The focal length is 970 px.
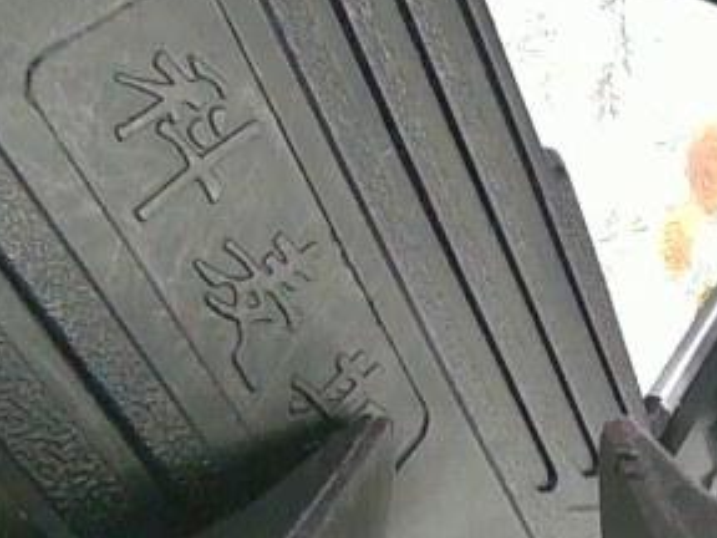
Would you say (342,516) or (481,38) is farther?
(481,38)

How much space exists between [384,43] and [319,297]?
3.8 cm

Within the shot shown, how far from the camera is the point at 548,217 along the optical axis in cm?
16.9

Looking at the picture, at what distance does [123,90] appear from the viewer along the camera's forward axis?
0.382ft

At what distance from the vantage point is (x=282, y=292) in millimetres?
133

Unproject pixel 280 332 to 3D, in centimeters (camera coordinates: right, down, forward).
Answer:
(-1.0, 0.9, 13.3)

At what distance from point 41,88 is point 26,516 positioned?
46 millimetres

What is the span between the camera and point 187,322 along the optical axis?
0.404 ft

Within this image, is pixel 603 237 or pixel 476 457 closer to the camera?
pixel 476 457

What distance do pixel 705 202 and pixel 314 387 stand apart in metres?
0.258

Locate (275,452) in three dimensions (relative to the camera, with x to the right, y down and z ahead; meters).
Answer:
(-0.011, 0.025, 0.133)

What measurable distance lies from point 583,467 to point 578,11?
0.162m

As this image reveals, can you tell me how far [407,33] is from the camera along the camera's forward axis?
0.147 m

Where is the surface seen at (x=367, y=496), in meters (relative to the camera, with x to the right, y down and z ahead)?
(0.001, 0.029, 0.124)

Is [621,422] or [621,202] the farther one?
[621,202]

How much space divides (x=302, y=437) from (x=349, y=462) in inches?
0.66

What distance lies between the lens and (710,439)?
0.340 metres

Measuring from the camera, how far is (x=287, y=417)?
0.134 metres

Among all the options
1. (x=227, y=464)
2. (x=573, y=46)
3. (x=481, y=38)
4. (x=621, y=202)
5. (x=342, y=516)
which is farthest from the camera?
(x=621, y=202)

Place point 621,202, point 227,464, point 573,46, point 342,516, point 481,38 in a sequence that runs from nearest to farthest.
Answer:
point 342,516
point 227,464
point 481,38
point 573,46
point 621,202

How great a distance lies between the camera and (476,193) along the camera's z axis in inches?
6.21

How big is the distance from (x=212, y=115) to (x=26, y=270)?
3.0cm

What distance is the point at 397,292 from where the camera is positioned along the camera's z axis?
0.481ft
